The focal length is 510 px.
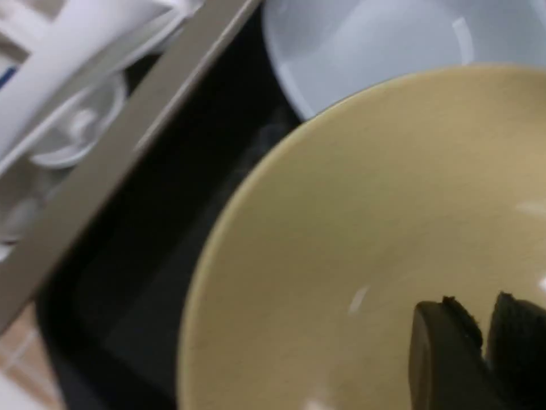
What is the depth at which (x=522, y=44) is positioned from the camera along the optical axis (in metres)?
0.262

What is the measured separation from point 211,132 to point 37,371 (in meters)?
0.143

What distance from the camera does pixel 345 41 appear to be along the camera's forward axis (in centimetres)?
26.2

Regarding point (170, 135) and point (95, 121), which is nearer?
point (95, 121)

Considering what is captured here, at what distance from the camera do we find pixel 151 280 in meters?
0.254

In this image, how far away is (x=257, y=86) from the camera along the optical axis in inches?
10.29

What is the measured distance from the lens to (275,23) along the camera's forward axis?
0.235 m

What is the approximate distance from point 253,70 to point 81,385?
6.89 inches

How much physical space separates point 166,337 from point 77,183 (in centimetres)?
10.7

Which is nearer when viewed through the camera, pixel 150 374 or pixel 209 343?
pixel 209 343

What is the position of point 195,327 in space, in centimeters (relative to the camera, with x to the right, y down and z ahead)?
(-2.6, 4.1, 17.2)

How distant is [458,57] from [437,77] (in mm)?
92

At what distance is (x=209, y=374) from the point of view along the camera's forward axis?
0.573 feet

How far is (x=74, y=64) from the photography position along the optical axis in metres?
0.185

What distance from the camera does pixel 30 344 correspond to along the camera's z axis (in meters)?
0.249

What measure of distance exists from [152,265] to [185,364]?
0.297 feet

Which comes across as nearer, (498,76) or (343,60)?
(498,76)

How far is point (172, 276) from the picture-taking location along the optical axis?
255 millimetres

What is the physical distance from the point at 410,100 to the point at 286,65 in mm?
71

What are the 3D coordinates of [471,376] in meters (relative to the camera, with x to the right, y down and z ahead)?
(0.030, 0.026, 0.078)

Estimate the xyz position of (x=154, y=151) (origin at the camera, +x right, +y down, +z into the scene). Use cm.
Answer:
(-5.9, -2.6, 25.7)
